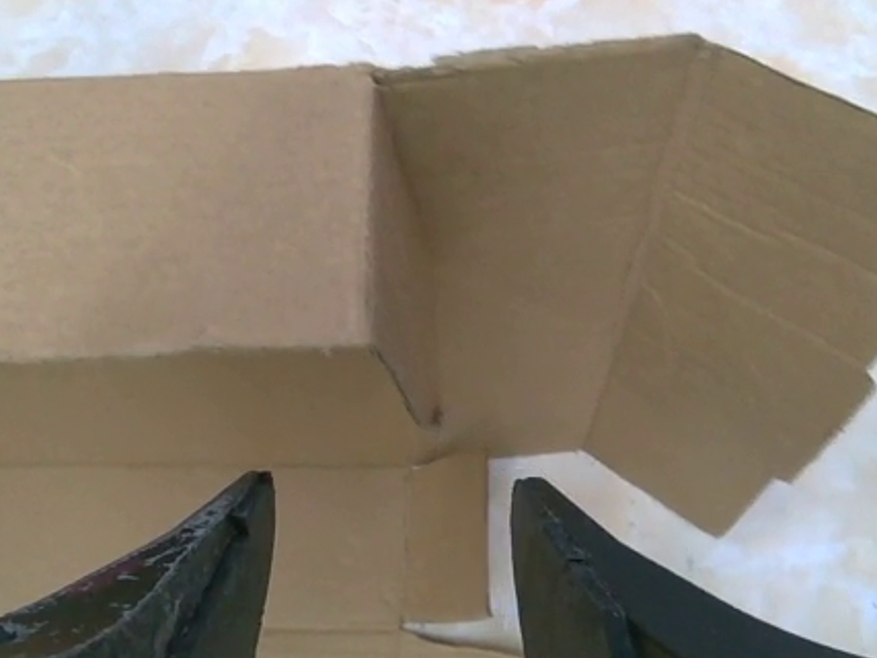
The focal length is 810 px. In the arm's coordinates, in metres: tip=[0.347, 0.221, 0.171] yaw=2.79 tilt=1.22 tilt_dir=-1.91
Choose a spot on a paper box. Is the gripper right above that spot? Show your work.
Paper box: at (56, 303)
Spot straight below the gripper: (403, 590)
Error right in the image ≈ -0.052 m
Error up in the image ≈ 0.027 m
Image right, in the arm's axes = (cos(yaw), sin(yaw)) = (cos(2.79), sin(2.79)) = (-0.939, 0.344)
Image up, in the arm's axes = (-sin(yaw), cos(yaw)) = (-0.344, -0.939)
Move = error right × image right + error up × image up = -0.052 × (-0.939, 0.344) + 0.027 × (-0.344, -0.939) = (0.040, -0.043) m
Target = tip + move = (0.347, 0.221) + (0.040, -0.043) = (0.387, 0.178) m
Length of the move = √(0.040² + (-0.043)²) = 0.059 m
Lined up (within 0.02 m)? 0.059 ≥ 0.02, so no
